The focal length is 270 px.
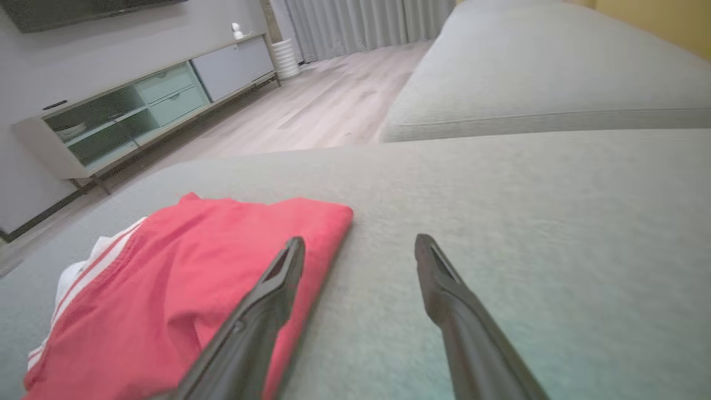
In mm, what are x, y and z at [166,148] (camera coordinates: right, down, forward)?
(-1413, -554, 2015)

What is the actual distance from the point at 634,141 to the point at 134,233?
0.45 metres

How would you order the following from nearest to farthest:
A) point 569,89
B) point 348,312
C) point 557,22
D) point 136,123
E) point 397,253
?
1. point 348,312
2. point 397,253
3. point 569,89
4. point 557,22
5. point 136,123

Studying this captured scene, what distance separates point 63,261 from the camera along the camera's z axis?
1.034ft

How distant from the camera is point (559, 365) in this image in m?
0.12

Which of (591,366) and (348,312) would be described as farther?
(348,312)

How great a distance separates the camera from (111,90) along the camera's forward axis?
154.9 centimetres

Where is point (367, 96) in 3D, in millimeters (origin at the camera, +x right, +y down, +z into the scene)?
(79, -842, 1827)

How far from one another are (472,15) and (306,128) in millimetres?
976

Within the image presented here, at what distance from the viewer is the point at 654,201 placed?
6.68 inches

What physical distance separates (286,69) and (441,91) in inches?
115.95

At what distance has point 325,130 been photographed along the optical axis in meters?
1.51

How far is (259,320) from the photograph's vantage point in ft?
0.23

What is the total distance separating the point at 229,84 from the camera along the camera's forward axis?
221.5 centimetres

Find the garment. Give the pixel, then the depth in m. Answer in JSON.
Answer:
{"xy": [184, 289], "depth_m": 0.164}

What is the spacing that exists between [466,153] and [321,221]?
17.3 cm

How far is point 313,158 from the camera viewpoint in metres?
0.36

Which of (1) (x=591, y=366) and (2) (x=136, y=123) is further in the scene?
(2) (x=136, y=123)
